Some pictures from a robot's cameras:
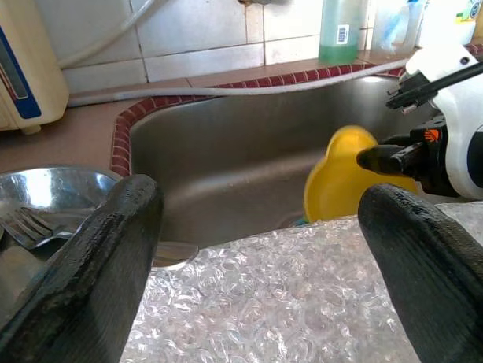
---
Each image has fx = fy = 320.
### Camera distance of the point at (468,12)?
About 50.1 cm from the camera.

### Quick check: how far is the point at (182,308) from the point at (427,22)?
Close to 62.6 cm.

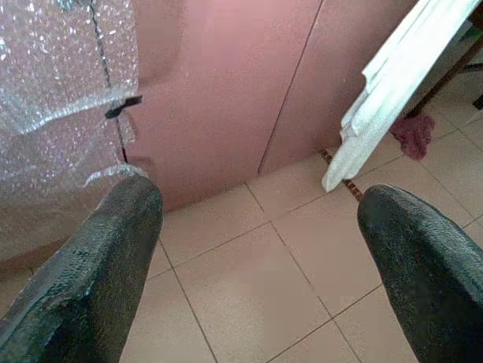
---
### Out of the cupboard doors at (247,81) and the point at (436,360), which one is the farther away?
I think the cupboard doors at (247,81).

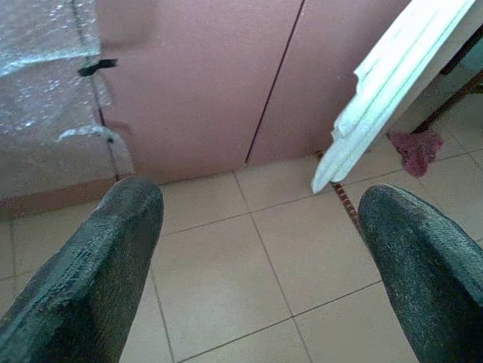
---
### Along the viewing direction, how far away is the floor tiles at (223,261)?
82.3 cm from the camera.

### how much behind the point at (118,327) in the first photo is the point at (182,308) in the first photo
Close to 4.5 cm.

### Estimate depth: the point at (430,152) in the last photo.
The depth is 110.6 cm.

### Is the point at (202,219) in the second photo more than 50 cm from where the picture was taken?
Yes.

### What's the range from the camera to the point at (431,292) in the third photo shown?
The point at (431,292) in the third photo shown sits about 6.8 cm away.

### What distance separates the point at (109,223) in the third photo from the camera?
7.0 cm or so.

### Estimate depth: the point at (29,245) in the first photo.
Roughly 20.7 cm.

